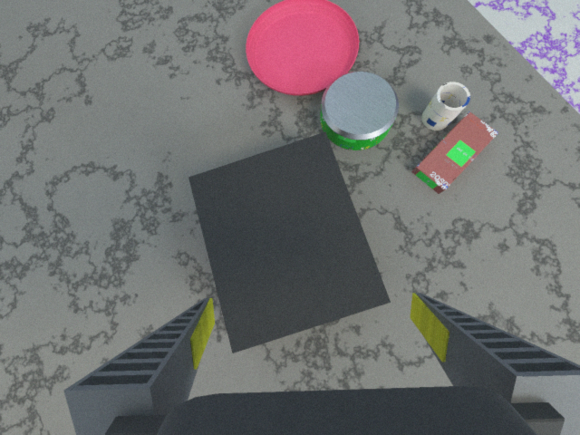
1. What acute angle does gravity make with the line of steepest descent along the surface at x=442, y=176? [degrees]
90
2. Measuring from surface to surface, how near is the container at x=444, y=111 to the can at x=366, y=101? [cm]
4
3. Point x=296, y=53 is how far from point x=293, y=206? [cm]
23
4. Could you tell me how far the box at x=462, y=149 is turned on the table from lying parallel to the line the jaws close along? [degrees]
44
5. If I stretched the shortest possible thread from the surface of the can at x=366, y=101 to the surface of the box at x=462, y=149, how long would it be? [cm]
5
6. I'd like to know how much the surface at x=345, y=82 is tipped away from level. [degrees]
0
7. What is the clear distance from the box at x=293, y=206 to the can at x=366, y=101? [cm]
2
